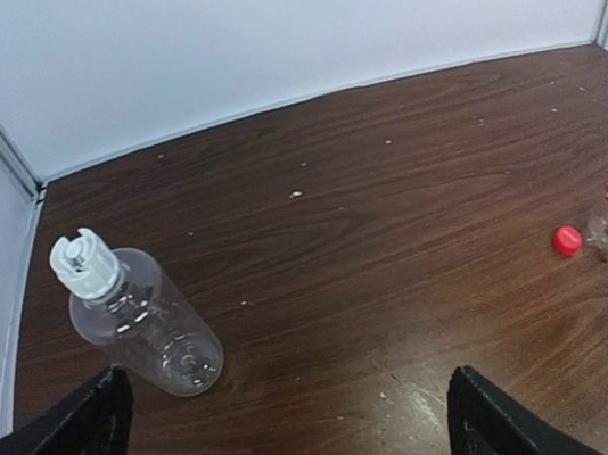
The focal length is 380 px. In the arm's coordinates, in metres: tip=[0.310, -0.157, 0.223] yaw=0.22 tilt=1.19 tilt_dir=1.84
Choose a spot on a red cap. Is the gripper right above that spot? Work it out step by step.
Red cap: pixel (567, 239)
Where the gripper would land: (326, 454)
Offset right in the image ≈ 0.263 m
Offset up in the image ≈ 0.162 m
Image right, in the arm's axes = (cos(yaw), sin(yaw)) = (cos(0.22), sin(0.22)) = (0.976, 0.218)
Image up, in the arm's axes = (-sin(yaw), cos(yaw)) = (-0.218, 0.976)
Move = offset right × image right + offset up × image up = 0.263 × (0.976, 0.218) + 0.162 × (-0.218, 0.976) = (0.221, 0.215) m
New position = tip + move = (0.310, -0.157) + (0.221, 0.215) = (0.531, 0.058) m
Distance to move = √(0.221² + 0.215²) = 0.308 m
Lined up (within 0.02 m)? 0.308 ≥ 0.02, so no
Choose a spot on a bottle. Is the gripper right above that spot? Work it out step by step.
Bottle: pixel (128, 308)
Where the gripper would land: (326, 454)
Offset right in the image ≈ -0.103 m
Offset up in the image ≈ 0.064 m
Image right, in the arm's axes = (cos(yaw), sin(yaw)) = (cos(0.22), sin(0.22)) = (0.976, 0.218)
Image up, in the arm's axes = (-sin(yaw), cos(yaw)) = (-0.218, 0.976)
Move = offset right × image right + offset up × image up = -0.103 × (0.976, 0.218) + 0.064 × (-0.218, 0.976) = (-0.114, 0.040) m
New position = tip + move = (0.310, -0.157) + (-0.114, 0.040) = (0.196, -0.117) m
Distance to move = √((-0.114)² + 0.040²) = 0.121 m
Lined up (within 0.02 m)? 0.121 ≥ 0.02, so no
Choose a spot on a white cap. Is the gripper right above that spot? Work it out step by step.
White cap: pixel (84, 263)
Where the gripper would land: (326, 454)
Offset right in the image ≈ -0.111 m
Offset up in the image ≈ 0.070 m
Image right, in the arm's axes = (cos(yaw), sin(yaw)) = (cos(0.22), sin(0.22)) = (0.976, 0.218)
Image up, in the arm's axes = (-sin(yaw), cos(yaw)) = (-0.218, 0.976)
Move = offset right × image right + offset up × image up = -0.111 × (0.976, 0.218) + 0.070 × (-0.218, 0.976) = (-0.124, 0.044) m
New position = tip + move = (0.310, -0.157) + (-0.124, 0.044) = (0.186, -0.113) m
Distance to move = √((-0.124)² + 0.044²) = 0.132 m
Lined up (within 0.02 m)? 0.132 ≥ 0.02, so no
